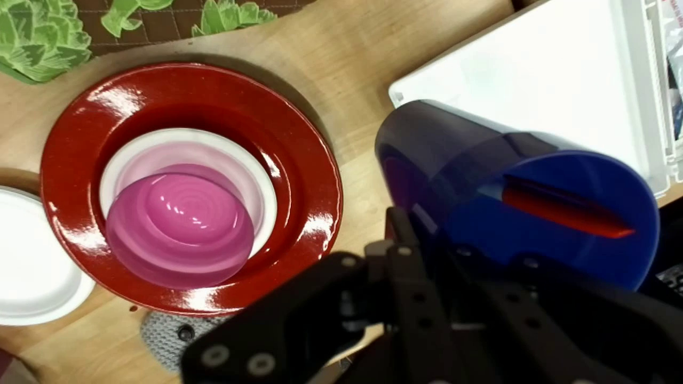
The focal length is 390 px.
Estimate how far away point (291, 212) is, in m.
0.38
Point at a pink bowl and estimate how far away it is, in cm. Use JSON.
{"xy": [181, 213], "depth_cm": 37.0}
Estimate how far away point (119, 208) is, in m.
0.32
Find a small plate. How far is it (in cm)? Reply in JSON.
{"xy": [269, 202], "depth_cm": 36.3}
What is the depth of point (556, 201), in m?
0.18
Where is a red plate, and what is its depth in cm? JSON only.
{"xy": [309, 176], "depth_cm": 35.7}
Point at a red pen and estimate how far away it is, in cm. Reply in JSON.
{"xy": [568, 213], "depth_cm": 17.0}
